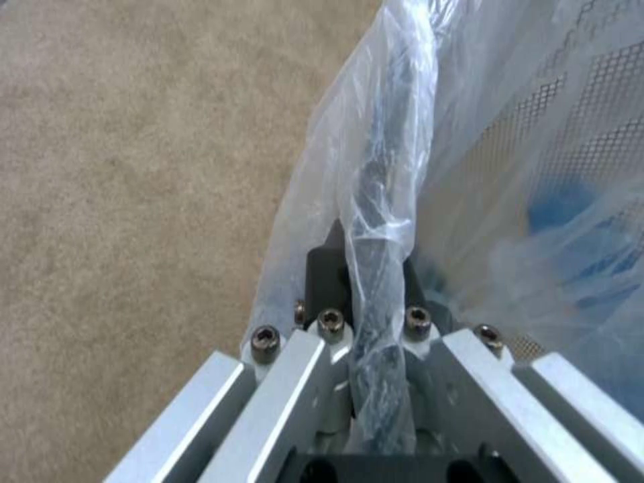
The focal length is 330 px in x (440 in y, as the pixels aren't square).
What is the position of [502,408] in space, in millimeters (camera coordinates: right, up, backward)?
(38, -26, -69)

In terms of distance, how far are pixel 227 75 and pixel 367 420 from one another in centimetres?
57.6

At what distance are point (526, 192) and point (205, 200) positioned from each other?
0.41 meters

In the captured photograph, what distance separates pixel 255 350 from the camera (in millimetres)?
97

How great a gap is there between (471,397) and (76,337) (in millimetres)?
455

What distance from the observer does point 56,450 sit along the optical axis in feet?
1.12

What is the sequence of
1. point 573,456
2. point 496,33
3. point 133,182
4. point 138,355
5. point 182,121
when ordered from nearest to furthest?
1. point 573,456
2. point 496,33
3. point 138,355
4. point 133,182
5. point 182,121

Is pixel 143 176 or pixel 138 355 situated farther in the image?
pixel 143 176

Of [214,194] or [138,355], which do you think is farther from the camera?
[214,194]

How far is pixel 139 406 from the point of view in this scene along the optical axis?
14.62 inches

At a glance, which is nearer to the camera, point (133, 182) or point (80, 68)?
point (133, 182)

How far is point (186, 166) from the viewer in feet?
1.64

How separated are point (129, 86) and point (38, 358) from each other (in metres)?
0.34

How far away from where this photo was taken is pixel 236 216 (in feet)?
1.58

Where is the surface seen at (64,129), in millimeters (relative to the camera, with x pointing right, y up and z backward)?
(-390, 131, -489)

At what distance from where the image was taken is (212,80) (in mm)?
567

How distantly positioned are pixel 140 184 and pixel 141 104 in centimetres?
12.0

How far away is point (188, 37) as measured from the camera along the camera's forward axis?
23.41 inches

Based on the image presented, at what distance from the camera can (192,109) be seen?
53.9 cm

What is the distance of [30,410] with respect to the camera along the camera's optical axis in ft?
1.16

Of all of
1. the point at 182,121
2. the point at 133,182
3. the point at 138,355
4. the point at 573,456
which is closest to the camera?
the point at 573,456

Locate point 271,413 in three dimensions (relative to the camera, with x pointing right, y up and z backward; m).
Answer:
(-0.011, -0.027, -0.071)

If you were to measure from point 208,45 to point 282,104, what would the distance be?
16.6cm
